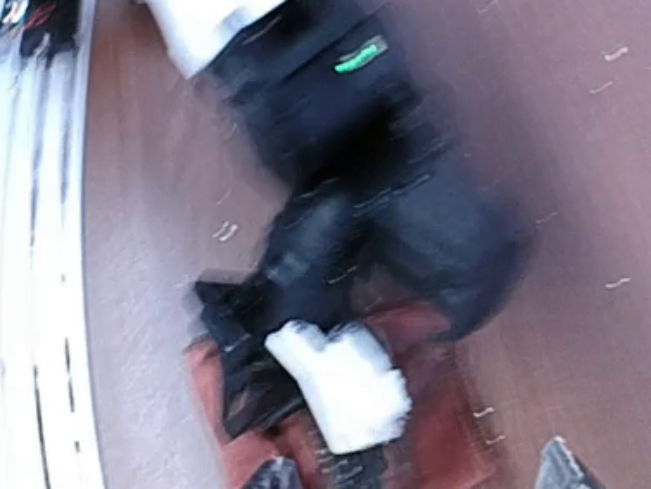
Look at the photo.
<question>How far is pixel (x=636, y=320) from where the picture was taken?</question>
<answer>I'd say 15.8 inches.</answer>
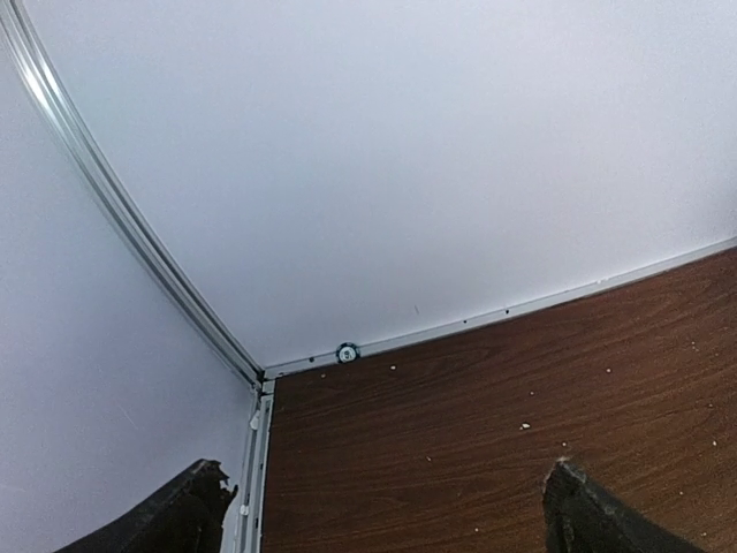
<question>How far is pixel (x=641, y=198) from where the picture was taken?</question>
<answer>I'd say 18.5 inches.</answer>
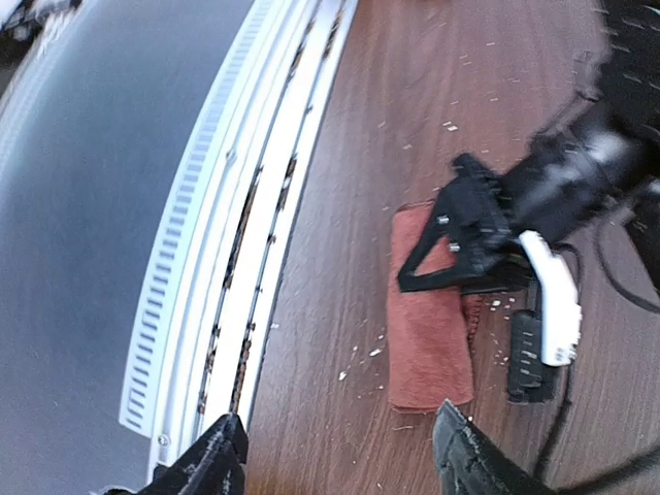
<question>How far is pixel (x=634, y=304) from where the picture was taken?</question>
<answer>I'd say 10.5 inches.</answer>
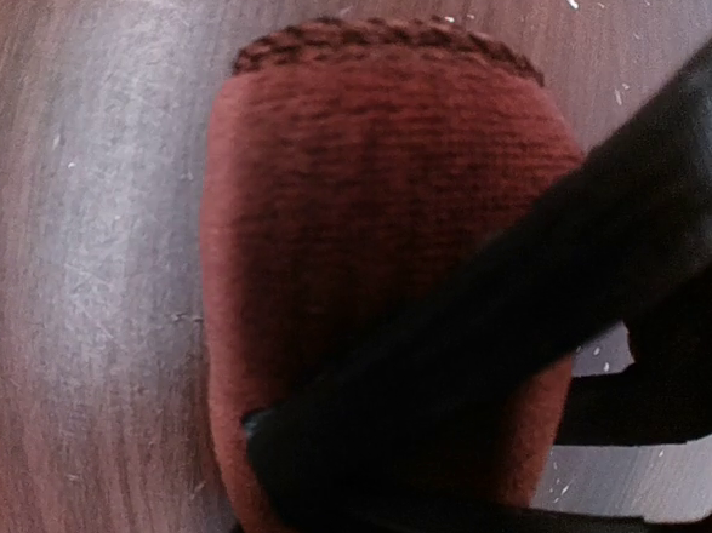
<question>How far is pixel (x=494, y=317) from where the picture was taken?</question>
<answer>I'd say 1.3 inches.</answer>
